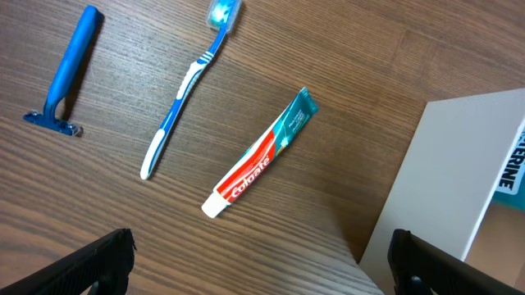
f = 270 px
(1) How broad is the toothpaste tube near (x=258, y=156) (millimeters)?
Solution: 24 mm
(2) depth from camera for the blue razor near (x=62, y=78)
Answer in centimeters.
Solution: 22 cm
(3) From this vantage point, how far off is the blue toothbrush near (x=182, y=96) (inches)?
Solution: 9 in
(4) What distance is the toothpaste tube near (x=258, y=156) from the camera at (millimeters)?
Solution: 237 mm
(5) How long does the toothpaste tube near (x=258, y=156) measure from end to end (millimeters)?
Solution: 143 mm
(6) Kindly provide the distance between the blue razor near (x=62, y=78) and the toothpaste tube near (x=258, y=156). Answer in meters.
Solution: 0.18 m
